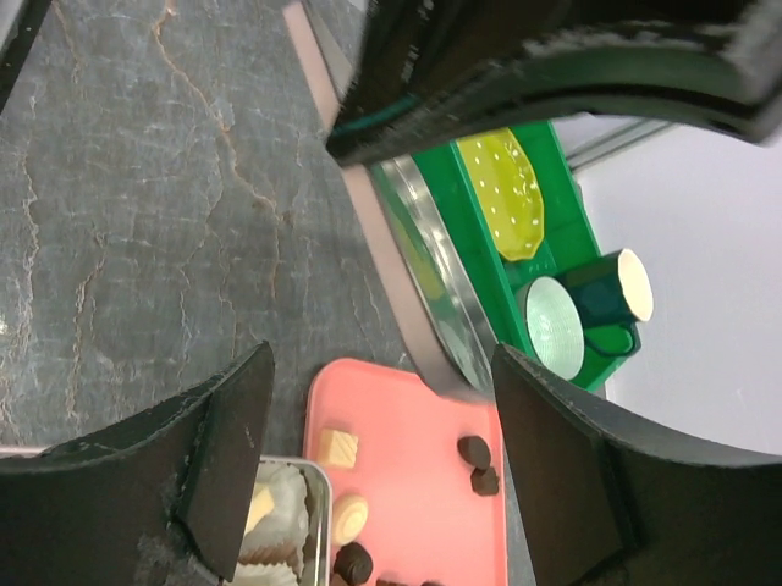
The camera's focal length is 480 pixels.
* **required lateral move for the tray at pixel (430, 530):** Right
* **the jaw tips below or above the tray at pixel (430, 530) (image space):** Above
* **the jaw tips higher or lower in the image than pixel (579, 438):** Higher
